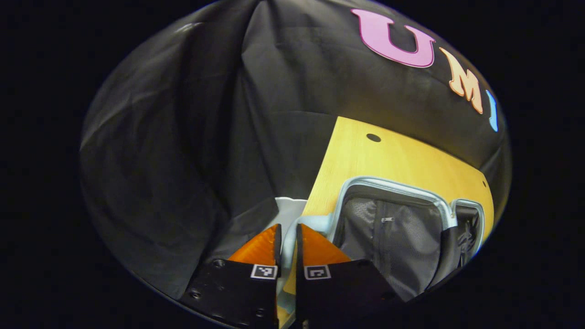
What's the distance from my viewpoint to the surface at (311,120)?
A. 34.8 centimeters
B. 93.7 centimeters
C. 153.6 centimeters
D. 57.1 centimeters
D
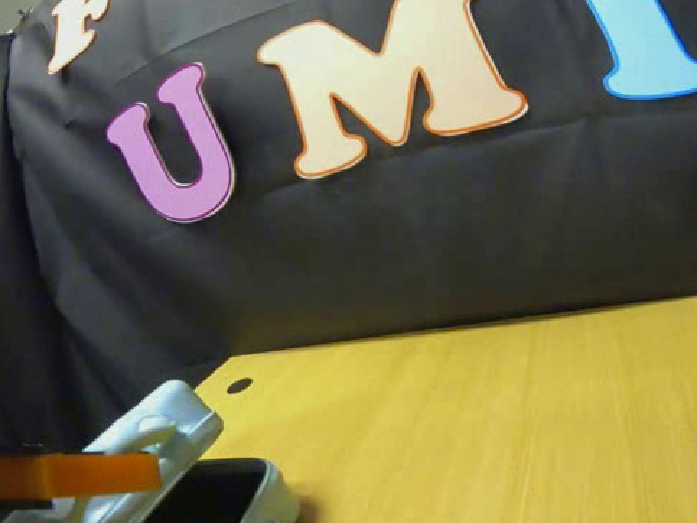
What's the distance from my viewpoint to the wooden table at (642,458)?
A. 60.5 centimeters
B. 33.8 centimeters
B
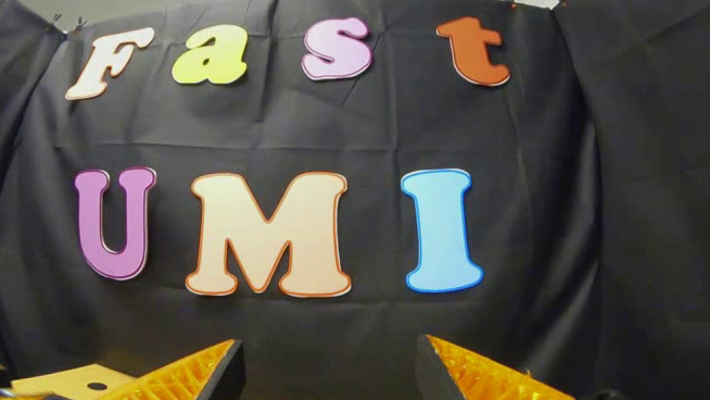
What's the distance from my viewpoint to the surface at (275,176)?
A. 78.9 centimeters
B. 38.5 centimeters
A
